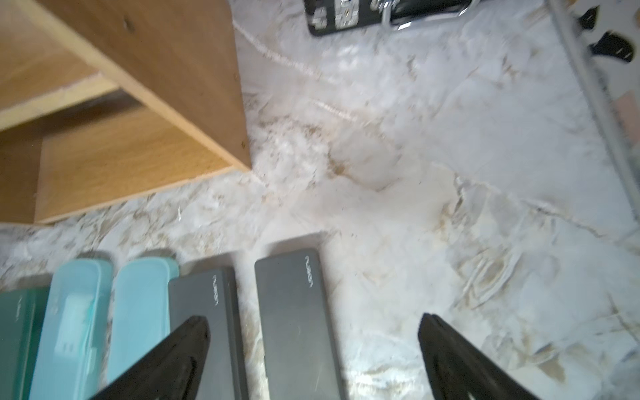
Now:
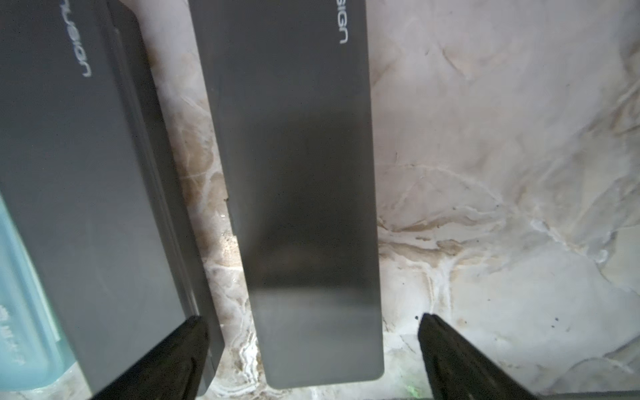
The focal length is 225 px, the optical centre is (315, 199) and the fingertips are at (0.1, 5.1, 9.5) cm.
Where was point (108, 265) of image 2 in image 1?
out of view
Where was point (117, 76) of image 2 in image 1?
[226, 302]
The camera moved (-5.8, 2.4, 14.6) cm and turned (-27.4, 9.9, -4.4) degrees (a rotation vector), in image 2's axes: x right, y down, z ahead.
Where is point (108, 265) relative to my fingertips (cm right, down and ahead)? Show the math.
Match in image 1: out of view, so can't triangulate
Estimated depth ≈ 11.0 cm
Right of the camera ≈ -10.2 cm
Down from the camera ≈ 3.0 cm
From the fingertips = (right, down, depth) − fingertips = (-10.2, 3.0, 11.0) − (0.1, 5.1, 9.5) = (-10.3, -2.1, 1.5) cm
Between the fingers? no
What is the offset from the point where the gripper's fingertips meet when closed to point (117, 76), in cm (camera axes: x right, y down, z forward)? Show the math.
Match in image 1: (226, 302)
Lens distortion: small, but non-square pixels can throw off triangulation
Estimated depth ≈ 9.3 cm
Right of the camera ≈ -8.2 cm
Down from the camera ≈ -4.7 cm
From the fingertips = (right, down, depth) − fingertips = (-8.2, -4.7, 9.3) − (0.1, 5.1, 9.5) = (-8.3, -9.8, -0.2) cm
Between the fingers? no
